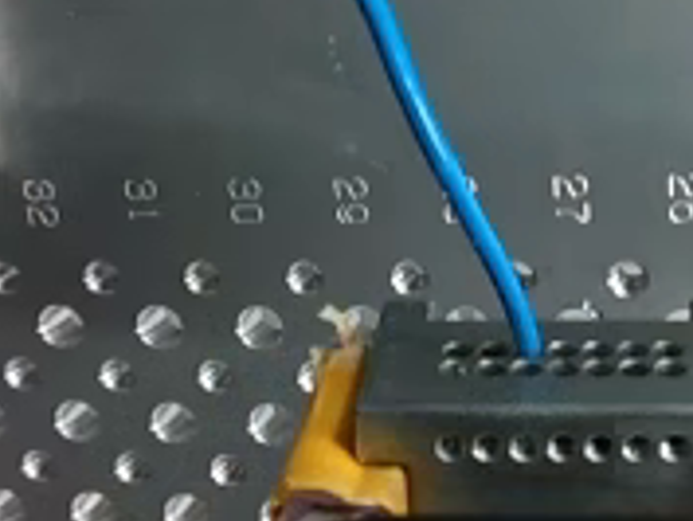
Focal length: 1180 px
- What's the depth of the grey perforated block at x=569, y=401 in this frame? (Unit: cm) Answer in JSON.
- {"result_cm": 11.4}
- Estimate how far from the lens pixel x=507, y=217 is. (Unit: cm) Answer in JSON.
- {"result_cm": 20.7}
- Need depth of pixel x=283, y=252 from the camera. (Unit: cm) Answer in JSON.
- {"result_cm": 22.2}
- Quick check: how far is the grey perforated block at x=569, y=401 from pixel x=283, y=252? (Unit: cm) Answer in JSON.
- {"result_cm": 11.5}
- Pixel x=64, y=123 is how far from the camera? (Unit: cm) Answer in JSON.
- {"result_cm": 22.7}
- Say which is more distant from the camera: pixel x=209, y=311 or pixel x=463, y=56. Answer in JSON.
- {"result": "pixel x=209, y=311"}
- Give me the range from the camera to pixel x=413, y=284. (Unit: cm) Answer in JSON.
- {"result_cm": 21.9}
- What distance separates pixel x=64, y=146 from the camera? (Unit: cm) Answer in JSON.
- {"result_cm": 22.8}
